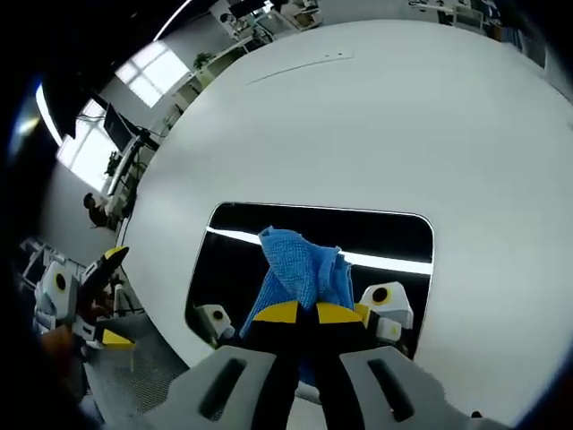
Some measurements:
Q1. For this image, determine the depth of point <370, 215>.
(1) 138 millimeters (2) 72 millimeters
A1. 1

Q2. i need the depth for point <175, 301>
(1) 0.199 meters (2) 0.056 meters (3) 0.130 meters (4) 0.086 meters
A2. 1

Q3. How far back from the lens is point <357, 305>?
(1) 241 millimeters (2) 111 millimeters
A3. 2

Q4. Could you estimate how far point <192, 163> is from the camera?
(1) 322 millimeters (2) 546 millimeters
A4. 1

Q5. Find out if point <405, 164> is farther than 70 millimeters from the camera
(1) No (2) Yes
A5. 2

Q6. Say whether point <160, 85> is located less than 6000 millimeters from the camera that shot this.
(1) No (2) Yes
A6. 2

